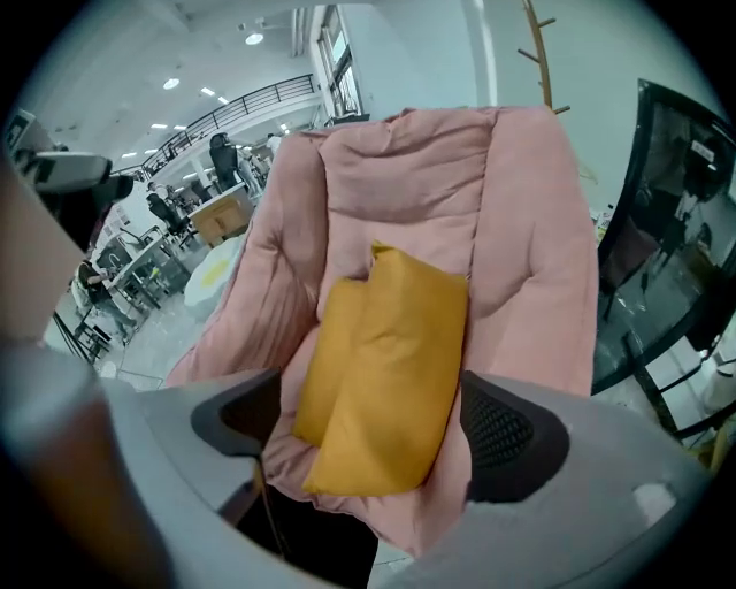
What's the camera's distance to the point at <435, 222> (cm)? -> 32.1
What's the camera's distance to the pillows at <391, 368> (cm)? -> 18.7
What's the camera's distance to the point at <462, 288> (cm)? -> 26.0
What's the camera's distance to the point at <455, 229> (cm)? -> 30.0
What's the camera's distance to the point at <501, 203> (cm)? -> 22.0
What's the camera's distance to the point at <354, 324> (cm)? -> 31.2
